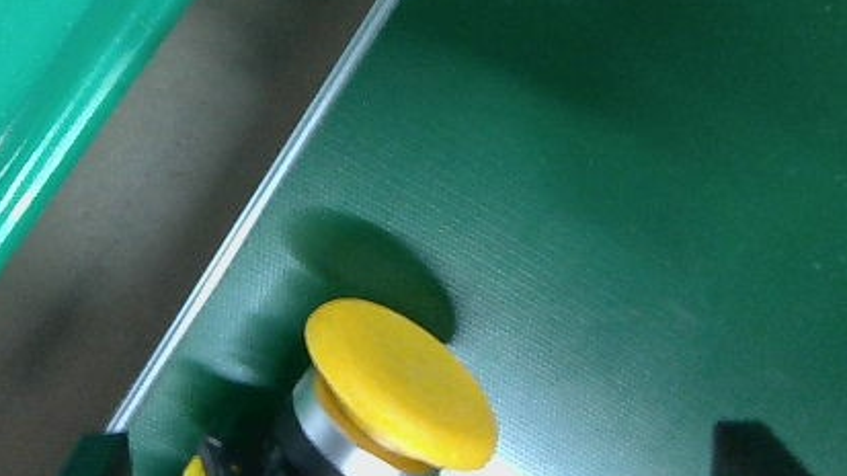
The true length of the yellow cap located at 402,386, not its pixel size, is 39 millimetres.
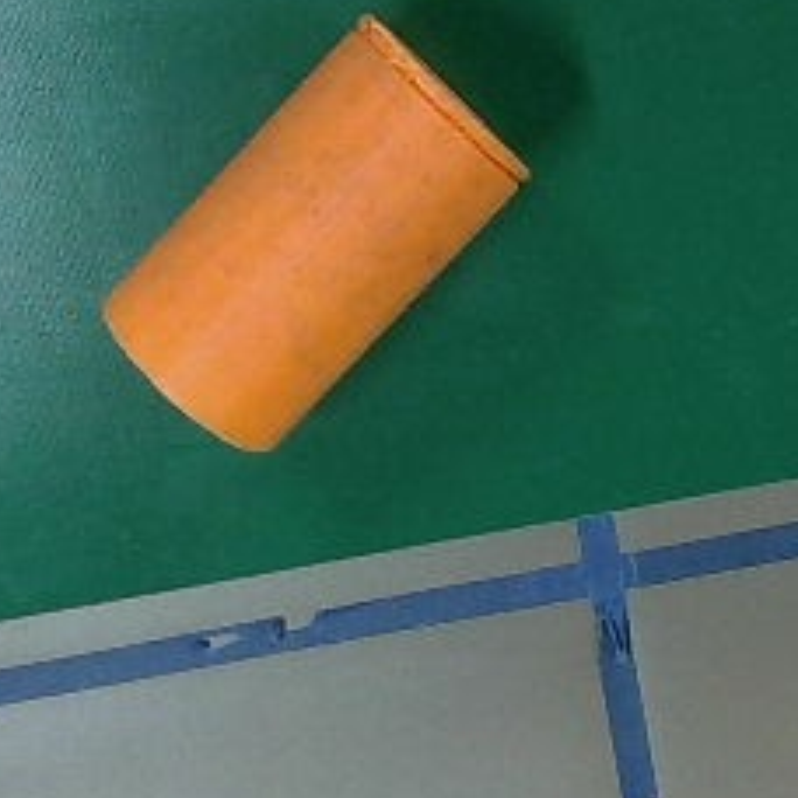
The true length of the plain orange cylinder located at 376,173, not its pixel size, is 84 millimetres.
